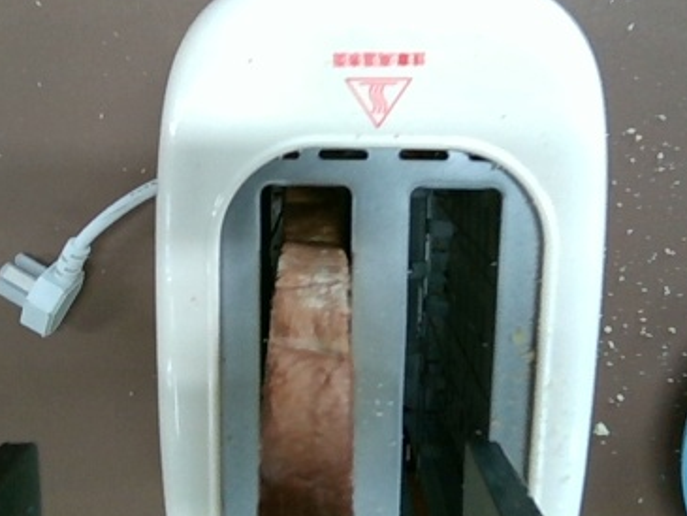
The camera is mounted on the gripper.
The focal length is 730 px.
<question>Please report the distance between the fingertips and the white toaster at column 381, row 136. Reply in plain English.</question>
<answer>roughly 3.4 inches</answer>
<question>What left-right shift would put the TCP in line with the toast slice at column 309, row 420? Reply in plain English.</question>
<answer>0.5 inches right, approximately.</answer>
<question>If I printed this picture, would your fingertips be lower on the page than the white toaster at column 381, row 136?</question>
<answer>Yes.</answer>
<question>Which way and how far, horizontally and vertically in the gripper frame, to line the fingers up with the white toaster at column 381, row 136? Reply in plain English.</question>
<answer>Move the gripper 1.3 inches right and 2.8 inches up.</answer>
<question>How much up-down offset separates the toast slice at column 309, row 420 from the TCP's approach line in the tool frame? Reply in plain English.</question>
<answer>Looks like 0.7 inches up.</answer>
